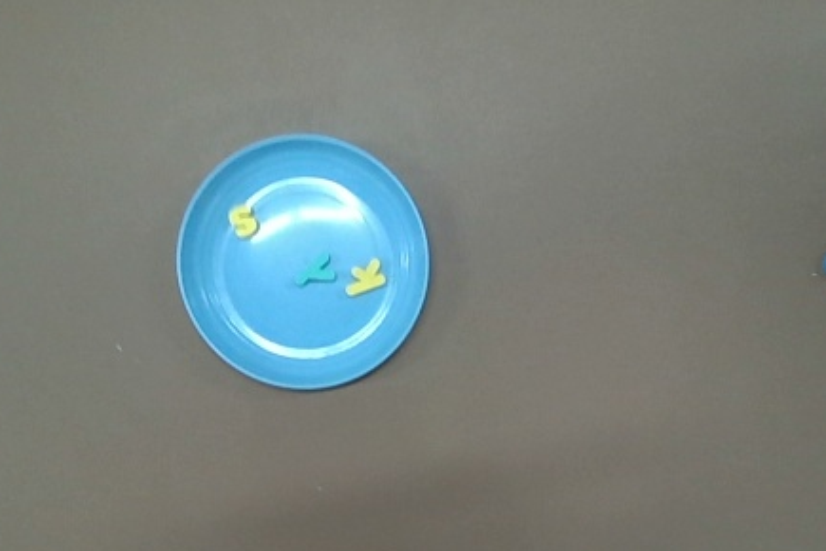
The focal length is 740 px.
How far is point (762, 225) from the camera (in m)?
0.615
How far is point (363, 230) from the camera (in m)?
0.593
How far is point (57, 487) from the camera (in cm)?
61.5
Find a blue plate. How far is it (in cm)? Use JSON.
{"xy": [302, 240], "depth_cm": 59.2}
